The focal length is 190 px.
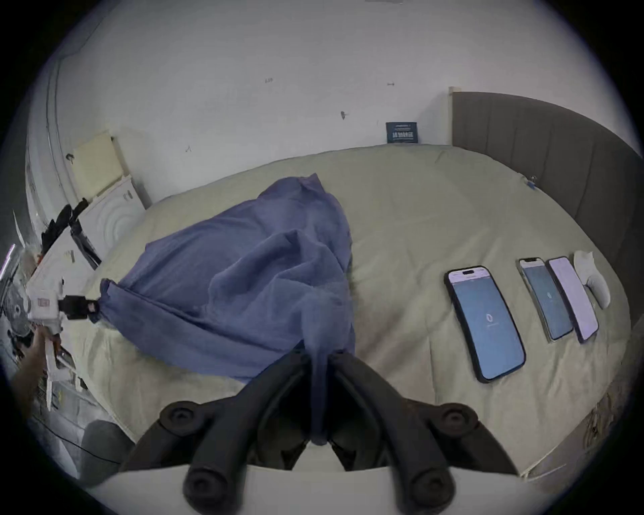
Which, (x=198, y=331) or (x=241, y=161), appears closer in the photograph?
(x=198, y=331)

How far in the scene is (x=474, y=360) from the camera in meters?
0.13

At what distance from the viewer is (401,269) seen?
0.788ft

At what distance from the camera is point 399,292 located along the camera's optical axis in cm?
21.7

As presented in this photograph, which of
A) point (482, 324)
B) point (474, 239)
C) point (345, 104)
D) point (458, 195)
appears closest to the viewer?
point (482, 324)

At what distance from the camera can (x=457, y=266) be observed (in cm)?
22.2

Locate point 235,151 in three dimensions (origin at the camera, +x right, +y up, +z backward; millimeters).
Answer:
(-506, 623, -933)

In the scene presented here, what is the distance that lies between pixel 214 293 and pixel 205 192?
823mm

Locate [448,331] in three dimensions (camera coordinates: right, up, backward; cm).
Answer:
(13.6, -7.9, -16.7)

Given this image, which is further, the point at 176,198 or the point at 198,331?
the point at 176,198

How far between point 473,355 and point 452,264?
129 millimetres

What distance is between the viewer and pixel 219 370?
15.3 centimetres

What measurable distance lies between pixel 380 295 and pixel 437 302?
0.07 meters

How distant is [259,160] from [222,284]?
100.6 centimetres

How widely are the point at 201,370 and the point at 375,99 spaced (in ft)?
3.81

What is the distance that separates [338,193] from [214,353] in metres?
0.40

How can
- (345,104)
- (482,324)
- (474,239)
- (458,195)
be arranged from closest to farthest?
(482,324), (474,239), (458,195), (345,104)

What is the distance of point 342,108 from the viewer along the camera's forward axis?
77.5 cm

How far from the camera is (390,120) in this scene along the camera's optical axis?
79.2cm

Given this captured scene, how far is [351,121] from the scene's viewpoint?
821mm

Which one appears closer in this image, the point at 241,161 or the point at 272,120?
the point at 272,120

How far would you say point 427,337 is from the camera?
169mm

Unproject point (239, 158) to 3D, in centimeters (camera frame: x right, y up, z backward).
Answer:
(-48.8, 58.6, -96.2)
